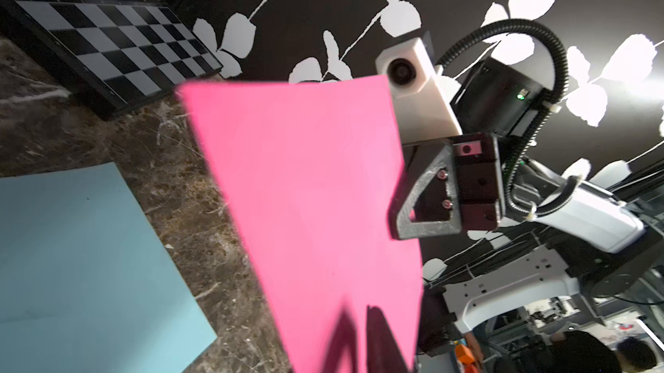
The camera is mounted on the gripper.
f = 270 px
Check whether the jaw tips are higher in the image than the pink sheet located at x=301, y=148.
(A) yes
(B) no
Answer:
B
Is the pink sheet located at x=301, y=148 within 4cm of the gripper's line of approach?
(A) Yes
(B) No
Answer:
B
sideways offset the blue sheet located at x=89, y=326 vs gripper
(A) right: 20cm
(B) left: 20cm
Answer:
B
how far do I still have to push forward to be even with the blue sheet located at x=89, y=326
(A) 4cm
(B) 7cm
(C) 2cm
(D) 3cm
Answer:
B
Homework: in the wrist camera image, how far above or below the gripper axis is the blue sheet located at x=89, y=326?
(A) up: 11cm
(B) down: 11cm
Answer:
B
